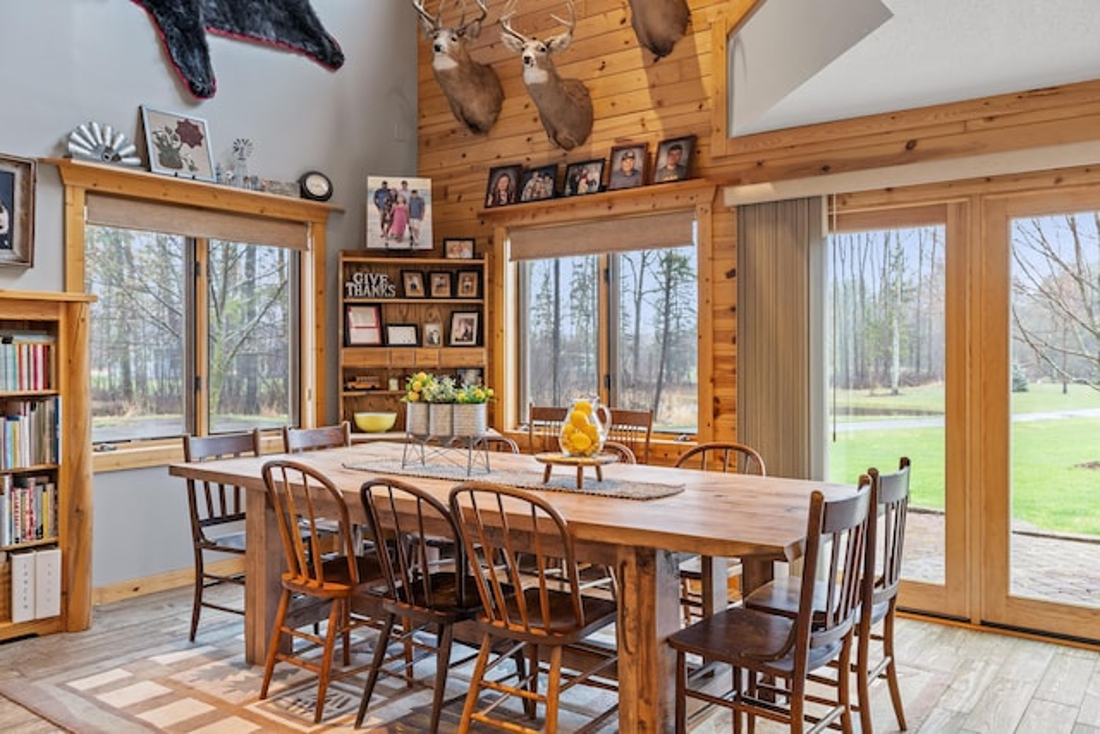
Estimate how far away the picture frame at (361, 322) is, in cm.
563.3
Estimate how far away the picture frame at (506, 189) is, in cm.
568.8
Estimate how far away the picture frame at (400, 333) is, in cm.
574.6
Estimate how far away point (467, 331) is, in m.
5.809
